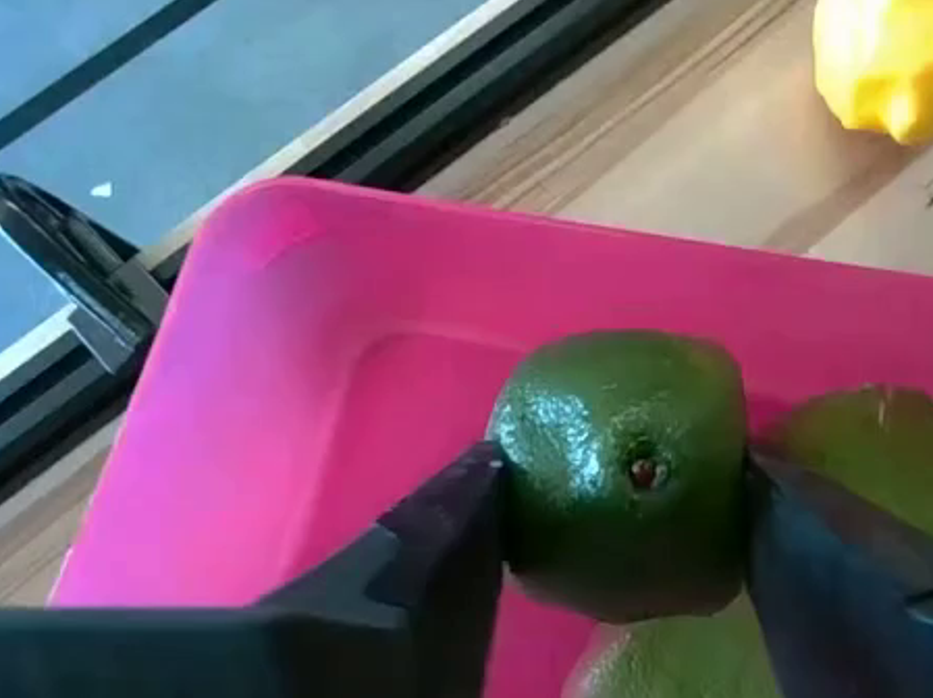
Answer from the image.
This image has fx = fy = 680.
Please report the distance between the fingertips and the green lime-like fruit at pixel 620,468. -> Around 0.8 inches to the green lime-like fruit at pixel 620,468.
